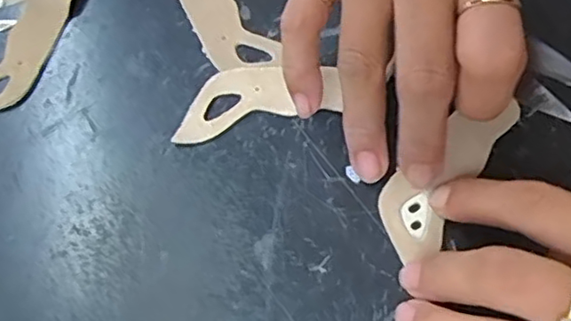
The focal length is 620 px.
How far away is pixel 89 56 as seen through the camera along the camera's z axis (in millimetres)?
286

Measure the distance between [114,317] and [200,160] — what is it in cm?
7.0

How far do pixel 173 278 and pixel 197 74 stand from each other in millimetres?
92

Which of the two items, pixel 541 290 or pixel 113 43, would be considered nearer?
pixel 541 290

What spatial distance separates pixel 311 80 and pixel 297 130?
35mm

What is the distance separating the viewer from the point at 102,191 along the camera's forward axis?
0.846ft

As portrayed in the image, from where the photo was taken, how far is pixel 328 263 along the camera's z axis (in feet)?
0.78

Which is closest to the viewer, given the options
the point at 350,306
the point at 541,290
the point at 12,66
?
the point at 541,290

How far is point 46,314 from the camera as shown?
237 millimetres

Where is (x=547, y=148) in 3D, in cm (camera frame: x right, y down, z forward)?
(10.6, -0.5, 25.0)

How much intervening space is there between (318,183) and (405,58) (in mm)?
68

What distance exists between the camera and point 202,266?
0.24 m

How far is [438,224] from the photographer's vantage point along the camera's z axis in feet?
0.78

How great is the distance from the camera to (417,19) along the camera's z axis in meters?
0.20

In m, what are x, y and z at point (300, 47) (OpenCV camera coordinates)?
(0.006, -0.041, 0.225)

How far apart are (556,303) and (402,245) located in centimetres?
6.7

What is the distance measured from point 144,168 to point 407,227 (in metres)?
0.11

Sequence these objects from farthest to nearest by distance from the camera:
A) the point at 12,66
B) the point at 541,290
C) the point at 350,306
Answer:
the point at 12,66 > the point at 350,306 > the point at 541,290

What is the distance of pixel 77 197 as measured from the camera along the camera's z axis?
258mm

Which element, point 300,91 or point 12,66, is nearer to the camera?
point 300,91

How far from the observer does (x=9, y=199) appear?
0.859ft

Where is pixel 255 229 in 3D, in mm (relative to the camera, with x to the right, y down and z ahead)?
(-12, 27, 246)

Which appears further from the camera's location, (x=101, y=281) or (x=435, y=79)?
(x=101, y=281)
